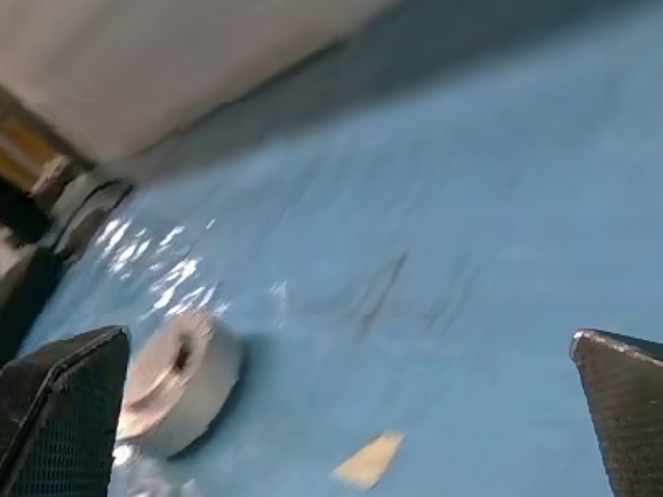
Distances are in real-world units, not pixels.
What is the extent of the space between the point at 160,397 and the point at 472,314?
194mm

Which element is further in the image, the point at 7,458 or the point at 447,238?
the point at 447,238

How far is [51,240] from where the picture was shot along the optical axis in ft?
3.329

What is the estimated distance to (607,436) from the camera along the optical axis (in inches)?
3.81

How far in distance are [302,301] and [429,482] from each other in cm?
18.6

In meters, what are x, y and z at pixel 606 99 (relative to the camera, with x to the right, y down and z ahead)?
(0.140, -0.076, 0.349)

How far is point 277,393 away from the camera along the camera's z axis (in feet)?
1.196

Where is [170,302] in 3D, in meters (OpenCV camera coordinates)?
(-0.145, 0.049, 0.574)

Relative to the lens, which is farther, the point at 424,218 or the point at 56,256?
the point at 56,256

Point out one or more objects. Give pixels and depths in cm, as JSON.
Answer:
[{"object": "lid", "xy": [177, 380], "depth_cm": 38.4}]

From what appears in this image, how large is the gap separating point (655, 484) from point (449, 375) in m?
0.205

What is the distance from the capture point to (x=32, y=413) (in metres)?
0.067

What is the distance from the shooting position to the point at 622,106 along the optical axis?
338mm

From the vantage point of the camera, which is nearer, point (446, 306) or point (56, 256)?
point (446, 306)

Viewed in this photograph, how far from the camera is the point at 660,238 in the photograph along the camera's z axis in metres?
0.265

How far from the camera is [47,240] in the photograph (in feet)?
3.382

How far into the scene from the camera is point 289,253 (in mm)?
476

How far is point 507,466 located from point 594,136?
0.180 meters
